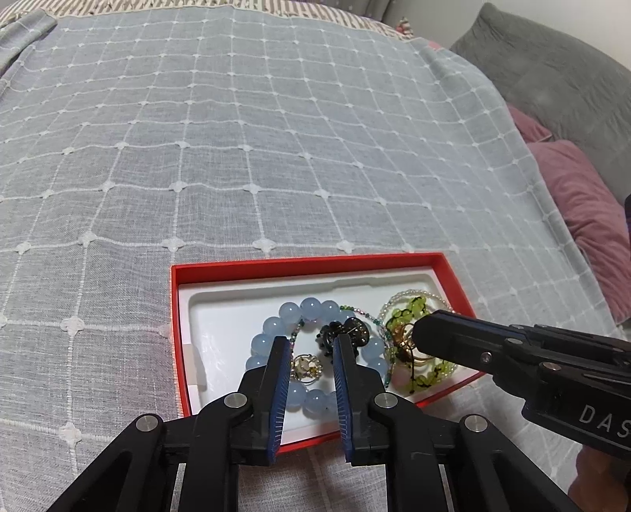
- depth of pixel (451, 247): 30.8 centimetres.
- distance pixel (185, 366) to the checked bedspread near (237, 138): 28.2 centimetres.
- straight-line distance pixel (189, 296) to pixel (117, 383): 7.6 centimetres.
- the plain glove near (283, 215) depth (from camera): Plain glove not found.
